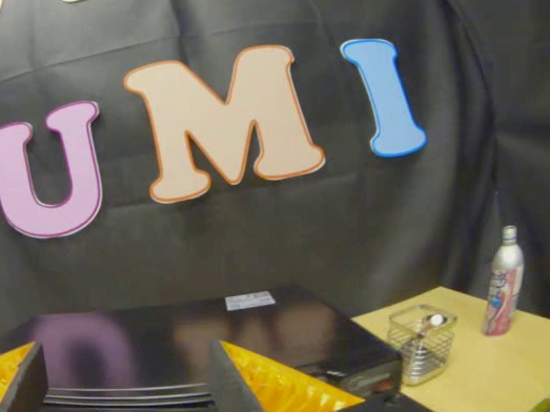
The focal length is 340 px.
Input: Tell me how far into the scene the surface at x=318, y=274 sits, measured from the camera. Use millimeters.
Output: 708 mm
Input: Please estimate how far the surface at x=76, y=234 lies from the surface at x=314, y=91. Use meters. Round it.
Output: 0.61 m
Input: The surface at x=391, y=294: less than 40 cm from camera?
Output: Nope
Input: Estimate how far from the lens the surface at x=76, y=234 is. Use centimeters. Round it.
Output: 61 cm
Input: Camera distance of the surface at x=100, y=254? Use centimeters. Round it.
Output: 62 cm
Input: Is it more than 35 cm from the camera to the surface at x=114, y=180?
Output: Yep
